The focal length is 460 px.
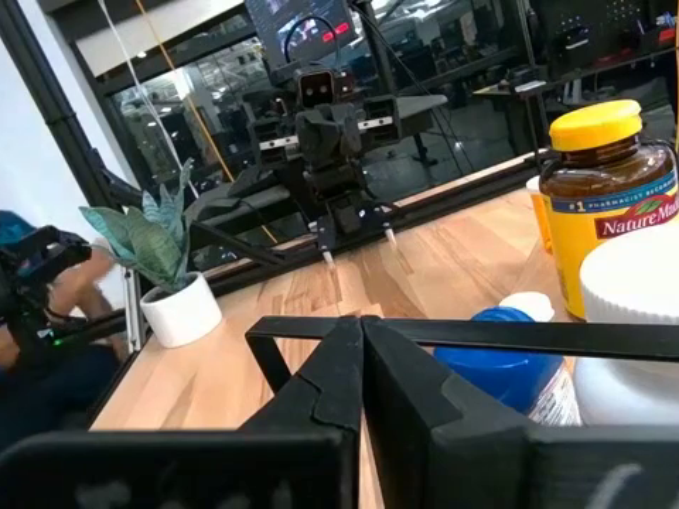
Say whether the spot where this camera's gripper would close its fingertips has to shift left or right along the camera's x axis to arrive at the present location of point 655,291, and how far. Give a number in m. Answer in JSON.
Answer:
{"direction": "right", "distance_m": 0.069}

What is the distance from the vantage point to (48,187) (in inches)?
124.60

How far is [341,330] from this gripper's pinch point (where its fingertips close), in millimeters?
16

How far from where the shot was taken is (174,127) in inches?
134.87

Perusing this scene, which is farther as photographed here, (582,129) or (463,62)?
(463,62)

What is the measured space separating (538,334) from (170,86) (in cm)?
368.3

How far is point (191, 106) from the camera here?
3.375m

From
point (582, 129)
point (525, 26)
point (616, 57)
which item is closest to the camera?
point (582, 129)

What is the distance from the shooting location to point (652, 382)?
0.388ft

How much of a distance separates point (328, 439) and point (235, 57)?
11.861ft

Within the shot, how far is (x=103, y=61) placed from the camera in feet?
10.580

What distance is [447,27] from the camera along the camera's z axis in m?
3.300

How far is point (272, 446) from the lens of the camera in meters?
0.034

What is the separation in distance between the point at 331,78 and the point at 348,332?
1.824ft

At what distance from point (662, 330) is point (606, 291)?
0.021 metres

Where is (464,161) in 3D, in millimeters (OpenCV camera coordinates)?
(917, -682, 3415)

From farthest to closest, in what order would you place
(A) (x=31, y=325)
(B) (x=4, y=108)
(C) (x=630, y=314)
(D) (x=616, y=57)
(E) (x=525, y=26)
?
1. (E) (x=525, y=26)
2. (B) (x=4, y=108)
3. (D) (x=616, y=57)
4. (A) (x=31, y=325)
5. (C) (x=630, y=314)

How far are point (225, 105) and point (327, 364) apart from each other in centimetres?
359.9

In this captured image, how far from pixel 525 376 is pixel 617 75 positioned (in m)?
2.837

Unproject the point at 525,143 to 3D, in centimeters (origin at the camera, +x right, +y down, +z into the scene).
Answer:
(105.8, -63.4, 265.2)

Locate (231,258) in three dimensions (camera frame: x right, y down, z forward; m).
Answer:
(-0.211, 0.007, 0.883)

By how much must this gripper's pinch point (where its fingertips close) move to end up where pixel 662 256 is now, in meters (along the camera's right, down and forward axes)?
(0.078, -0.018, 0.013)

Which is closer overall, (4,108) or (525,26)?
(4,108)

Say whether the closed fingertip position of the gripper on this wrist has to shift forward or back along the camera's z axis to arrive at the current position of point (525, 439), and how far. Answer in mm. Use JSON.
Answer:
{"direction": "back", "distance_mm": 72}

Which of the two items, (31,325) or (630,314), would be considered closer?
(630,314)

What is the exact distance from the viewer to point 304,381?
71 mm

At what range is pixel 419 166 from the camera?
3434 millimetres
